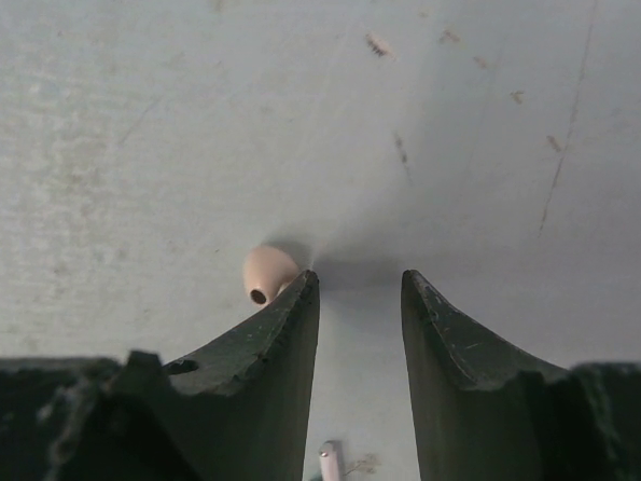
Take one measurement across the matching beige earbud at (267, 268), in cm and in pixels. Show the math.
True size ≈ 1.8 cm
Opposite edges: (246, 290), (284, 252)
Size in the image = √((284 − 246)² + (290 − 252)²) = 54 px
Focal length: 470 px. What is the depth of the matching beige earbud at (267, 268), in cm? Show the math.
Depth = focal length × true size ÷ size in the image = 470 × 1.8 ÷ 54 = 15.7 cm
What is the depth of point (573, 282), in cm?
16.0
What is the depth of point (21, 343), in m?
0.152
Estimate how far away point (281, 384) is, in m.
0.095
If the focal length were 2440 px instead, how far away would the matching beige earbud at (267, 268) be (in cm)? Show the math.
Depth = focal length × true size ÷ size in the image = 2440 × 1.8 ÷ 54 = 81.3 cm
